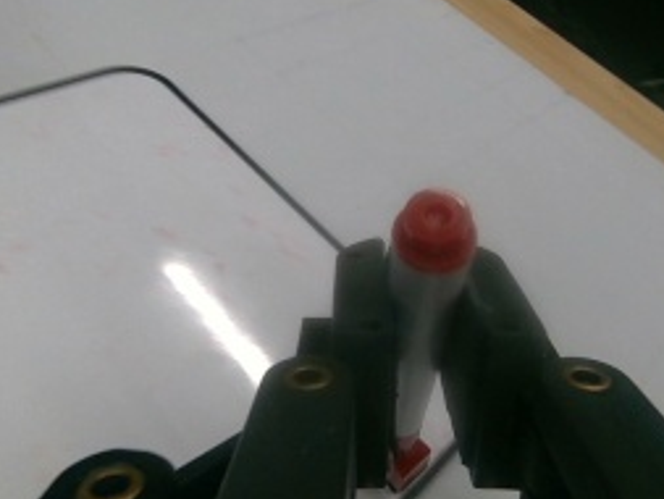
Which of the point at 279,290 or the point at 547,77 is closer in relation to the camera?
the point at 279,290

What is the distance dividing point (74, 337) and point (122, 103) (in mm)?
108

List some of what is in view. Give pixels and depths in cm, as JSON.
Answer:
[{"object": "red marker", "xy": [423, 313], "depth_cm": 9.0}]

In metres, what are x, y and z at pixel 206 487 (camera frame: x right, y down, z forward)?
(-0.015, 0.029, 0.068)

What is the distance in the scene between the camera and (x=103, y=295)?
0.182 metres

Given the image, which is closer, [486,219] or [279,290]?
[279,290]

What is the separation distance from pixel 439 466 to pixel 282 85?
0.609ft

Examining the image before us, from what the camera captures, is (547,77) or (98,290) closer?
(98,290)

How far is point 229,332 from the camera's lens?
184 millimetres

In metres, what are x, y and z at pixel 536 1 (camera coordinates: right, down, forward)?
(0.609, -0.734, 1.682)

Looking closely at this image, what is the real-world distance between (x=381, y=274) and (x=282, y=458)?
1.65 inches

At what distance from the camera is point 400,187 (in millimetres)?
250

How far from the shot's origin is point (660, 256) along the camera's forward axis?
0.262m

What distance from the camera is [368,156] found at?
0.845 feet

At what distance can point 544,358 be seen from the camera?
0.076 m

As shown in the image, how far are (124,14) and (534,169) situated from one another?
0.211m

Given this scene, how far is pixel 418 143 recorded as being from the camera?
0.272 m

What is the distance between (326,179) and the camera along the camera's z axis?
0.242 m
